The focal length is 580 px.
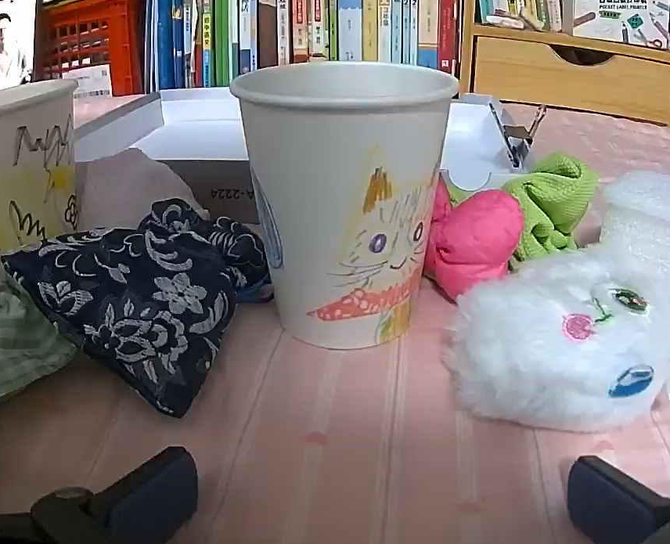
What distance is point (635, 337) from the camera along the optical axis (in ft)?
0.492

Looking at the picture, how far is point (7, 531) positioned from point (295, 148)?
0.416 feet

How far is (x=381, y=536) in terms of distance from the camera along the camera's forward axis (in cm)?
13.3

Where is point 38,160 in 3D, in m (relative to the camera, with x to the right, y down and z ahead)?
(-0.118, -0.046, 0.209)

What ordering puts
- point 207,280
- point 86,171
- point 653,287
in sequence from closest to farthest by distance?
point 653,287 → point 207,280 → point 86,171

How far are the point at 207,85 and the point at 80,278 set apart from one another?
1.768 ft

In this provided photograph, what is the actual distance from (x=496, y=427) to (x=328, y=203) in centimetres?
8.4

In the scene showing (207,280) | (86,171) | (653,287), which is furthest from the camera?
(86,171)

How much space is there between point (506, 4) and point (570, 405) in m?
0.596

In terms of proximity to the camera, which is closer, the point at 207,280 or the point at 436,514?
the point at 436,514

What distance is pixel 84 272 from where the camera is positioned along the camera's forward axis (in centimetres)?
17.3

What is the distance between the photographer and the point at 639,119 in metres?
0.573

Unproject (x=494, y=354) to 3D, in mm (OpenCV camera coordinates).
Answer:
(43, 22, 154)

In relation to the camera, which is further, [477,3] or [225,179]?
[477,3]

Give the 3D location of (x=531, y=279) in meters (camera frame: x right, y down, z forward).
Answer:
(0.061, 0.002, 0.175)

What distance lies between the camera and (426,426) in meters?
0.167

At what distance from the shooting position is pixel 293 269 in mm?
195

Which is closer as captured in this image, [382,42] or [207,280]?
[207,280]

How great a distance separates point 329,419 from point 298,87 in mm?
122

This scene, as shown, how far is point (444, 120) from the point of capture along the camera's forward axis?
0.576 feet

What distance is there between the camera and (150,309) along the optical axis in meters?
0.174

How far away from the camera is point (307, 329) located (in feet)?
0.668

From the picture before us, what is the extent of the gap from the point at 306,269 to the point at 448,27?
1.645 ft
